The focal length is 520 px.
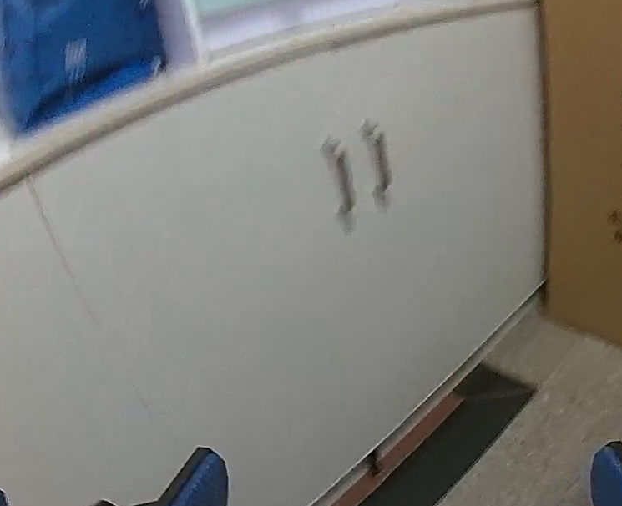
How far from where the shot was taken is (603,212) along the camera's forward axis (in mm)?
910

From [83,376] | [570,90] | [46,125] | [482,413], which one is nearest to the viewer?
[83,376]

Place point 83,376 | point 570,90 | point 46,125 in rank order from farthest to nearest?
point 570,90 → point 46,125 → point 83,376

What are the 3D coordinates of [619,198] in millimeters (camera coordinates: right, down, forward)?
(586, -120, 866)

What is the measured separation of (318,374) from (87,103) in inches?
19.23

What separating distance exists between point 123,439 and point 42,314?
18.6 cm

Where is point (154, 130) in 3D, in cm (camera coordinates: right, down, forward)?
(-16.0, -12.4, 49.4)

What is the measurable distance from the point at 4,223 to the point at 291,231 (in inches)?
13.54

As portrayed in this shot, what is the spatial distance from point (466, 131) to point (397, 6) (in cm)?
23.9

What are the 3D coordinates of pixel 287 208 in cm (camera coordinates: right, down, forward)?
(-2.9, -5.4, 62.6)

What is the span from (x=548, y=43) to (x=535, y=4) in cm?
8.6

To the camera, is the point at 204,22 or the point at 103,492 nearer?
the point at 103,492

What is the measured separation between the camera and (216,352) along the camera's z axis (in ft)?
2.009

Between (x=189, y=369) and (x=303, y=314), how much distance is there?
0.571ft

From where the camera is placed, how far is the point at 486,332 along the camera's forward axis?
1.029 m

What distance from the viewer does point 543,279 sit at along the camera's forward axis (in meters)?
1.142

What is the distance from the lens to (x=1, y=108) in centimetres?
62.5

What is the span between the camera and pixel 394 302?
2.646 feet

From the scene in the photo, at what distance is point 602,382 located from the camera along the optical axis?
3.070 ft

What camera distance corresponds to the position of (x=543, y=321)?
114.7 cm

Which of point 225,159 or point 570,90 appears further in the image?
point 570,90

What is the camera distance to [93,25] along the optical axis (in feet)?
1.806

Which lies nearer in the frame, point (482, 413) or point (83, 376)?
point (83, 376)
